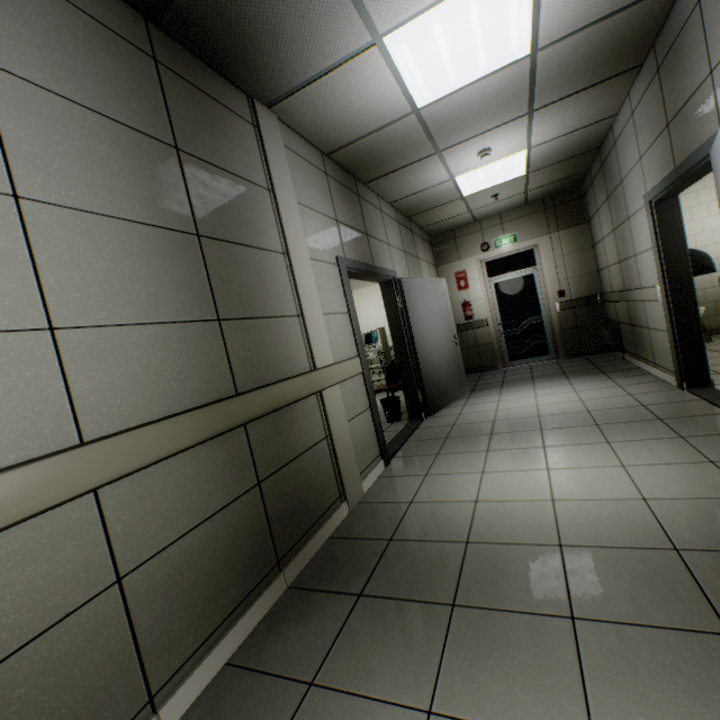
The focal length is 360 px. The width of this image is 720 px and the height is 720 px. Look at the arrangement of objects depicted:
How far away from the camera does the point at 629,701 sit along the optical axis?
116 centimetres

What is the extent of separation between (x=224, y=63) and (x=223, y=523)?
2831mm

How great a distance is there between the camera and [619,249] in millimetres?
5359

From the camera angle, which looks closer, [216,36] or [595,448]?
[216,36]

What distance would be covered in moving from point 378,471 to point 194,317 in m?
2.34

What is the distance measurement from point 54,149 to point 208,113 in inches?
45.3

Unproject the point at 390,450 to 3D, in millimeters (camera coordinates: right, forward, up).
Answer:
(352, 4102, -1032)

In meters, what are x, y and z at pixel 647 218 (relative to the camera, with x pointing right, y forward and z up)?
(3.18, 3.99, 1.56)

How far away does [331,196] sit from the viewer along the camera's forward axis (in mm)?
3746

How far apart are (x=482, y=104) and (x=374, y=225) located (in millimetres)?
1790

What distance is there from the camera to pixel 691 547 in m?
1.74

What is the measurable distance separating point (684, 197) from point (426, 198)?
4811 mm

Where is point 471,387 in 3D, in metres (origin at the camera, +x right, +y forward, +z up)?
(2.10, 6.77, -0.52)

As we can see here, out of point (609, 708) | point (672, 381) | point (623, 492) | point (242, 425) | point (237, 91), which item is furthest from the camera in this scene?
point (672, 381)

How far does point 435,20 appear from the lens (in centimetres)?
240

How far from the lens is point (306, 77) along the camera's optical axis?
2633mm

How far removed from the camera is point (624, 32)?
2922mm

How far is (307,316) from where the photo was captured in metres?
2.86

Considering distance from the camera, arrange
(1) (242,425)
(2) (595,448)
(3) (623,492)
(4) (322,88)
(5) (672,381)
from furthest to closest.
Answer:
(5) (672,381) > (2) (595,448) > (4) (322,88) > (3) (623,492) > (1) (242,425)

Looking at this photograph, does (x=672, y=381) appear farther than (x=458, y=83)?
Yes

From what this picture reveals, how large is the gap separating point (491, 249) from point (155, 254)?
7.43m

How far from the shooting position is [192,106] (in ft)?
7.14

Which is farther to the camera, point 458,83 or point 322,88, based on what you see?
point 458,83
